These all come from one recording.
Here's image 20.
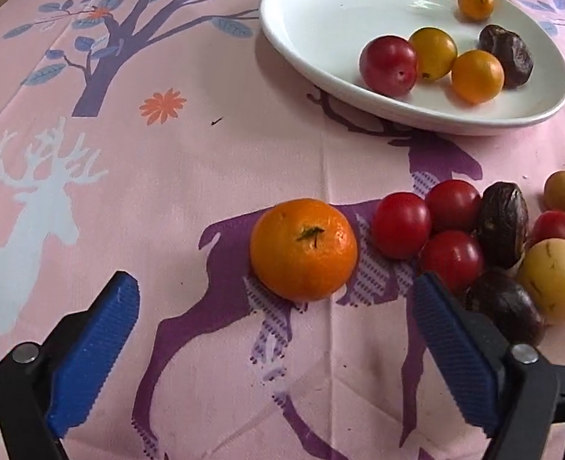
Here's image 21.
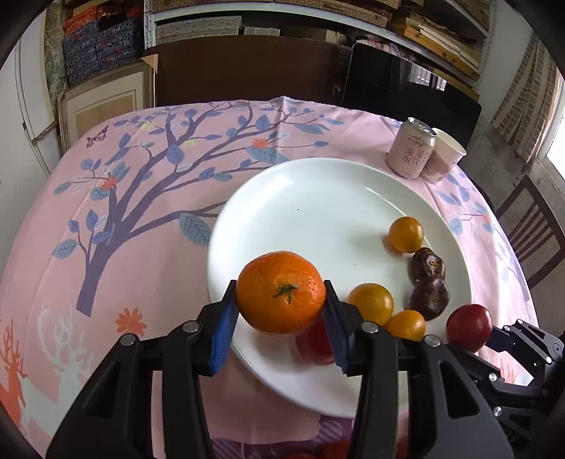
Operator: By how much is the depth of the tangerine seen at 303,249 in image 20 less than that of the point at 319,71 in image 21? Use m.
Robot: 0.632 metres
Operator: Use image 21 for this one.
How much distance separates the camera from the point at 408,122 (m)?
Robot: 0.257 metres
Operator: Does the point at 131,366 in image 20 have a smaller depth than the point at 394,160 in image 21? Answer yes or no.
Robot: yes
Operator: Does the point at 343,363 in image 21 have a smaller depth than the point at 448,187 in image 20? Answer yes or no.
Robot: yes
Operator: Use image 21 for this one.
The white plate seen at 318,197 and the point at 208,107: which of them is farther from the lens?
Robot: the point at 208,107
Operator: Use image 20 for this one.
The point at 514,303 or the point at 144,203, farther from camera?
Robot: the point at 144,203
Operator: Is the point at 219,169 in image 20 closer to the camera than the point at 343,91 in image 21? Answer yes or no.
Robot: yes
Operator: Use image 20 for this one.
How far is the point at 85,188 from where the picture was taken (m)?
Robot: 0.201 metres
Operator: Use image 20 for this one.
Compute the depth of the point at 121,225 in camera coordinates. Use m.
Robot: 0.190 metres
